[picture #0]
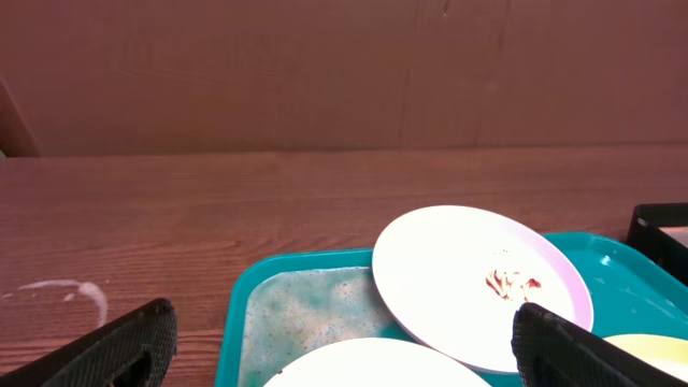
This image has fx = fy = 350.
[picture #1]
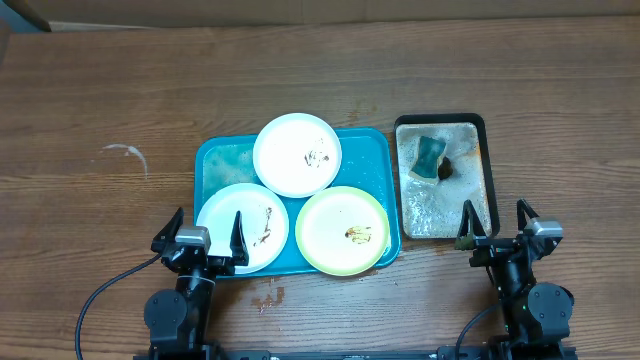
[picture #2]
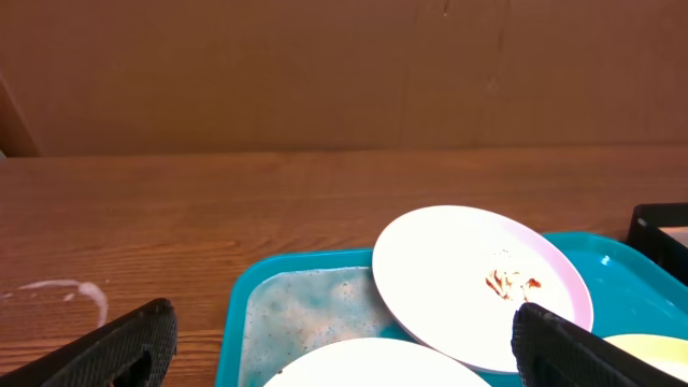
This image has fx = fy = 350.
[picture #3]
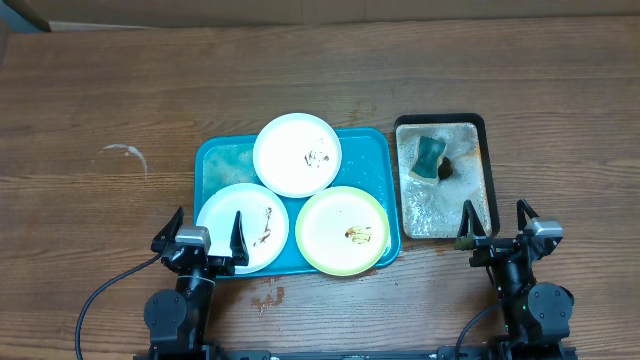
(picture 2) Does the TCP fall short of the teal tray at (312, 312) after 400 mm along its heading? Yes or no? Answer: no
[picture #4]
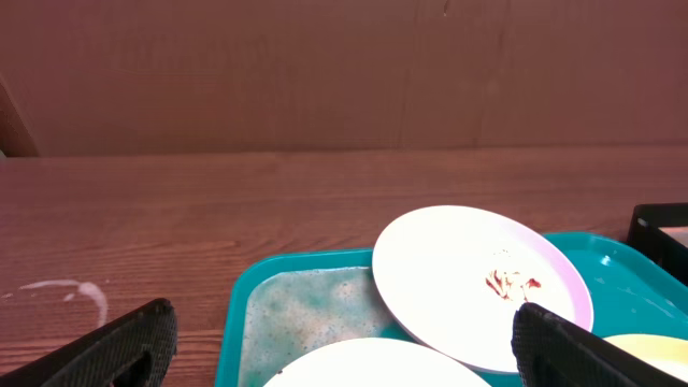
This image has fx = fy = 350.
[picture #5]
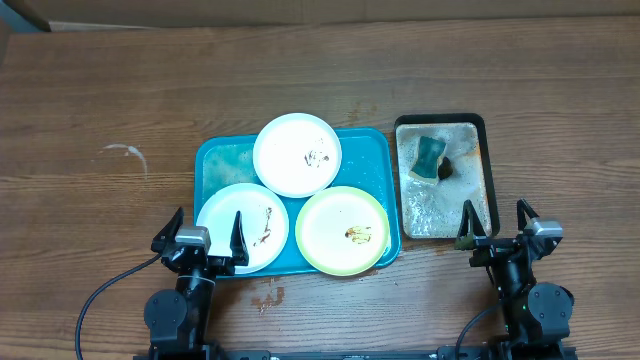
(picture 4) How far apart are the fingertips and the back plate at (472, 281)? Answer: 273 mm
